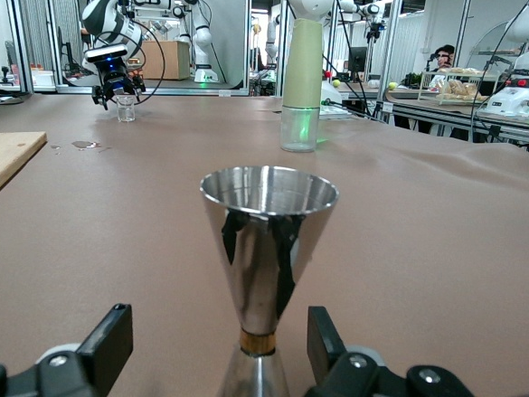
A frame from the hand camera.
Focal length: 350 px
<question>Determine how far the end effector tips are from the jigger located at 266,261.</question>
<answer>71 millimetres</answer>
